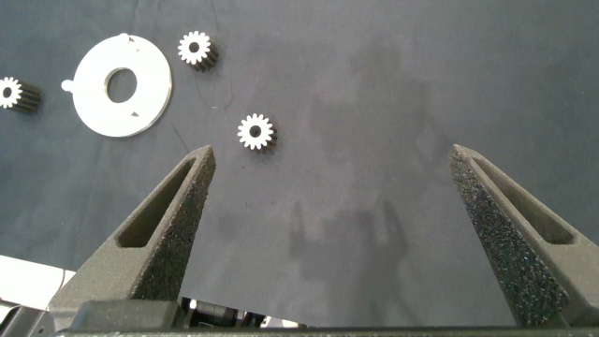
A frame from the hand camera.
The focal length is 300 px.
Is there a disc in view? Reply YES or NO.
YES
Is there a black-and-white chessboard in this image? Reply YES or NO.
NO
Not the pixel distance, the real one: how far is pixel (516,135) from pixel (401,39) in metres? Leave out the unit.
0.170
